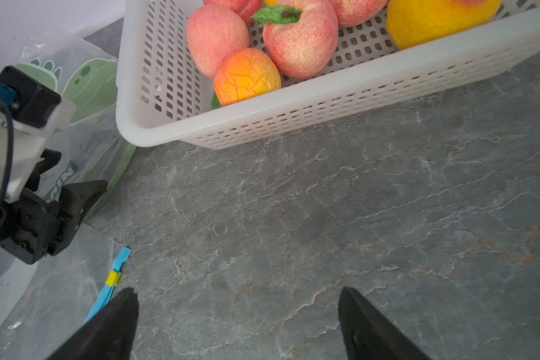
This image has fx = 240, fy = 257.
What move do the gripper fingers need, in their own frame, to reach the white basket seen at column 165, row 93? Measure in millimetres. Left 73 mm, up 47 mm, forward 180 mm
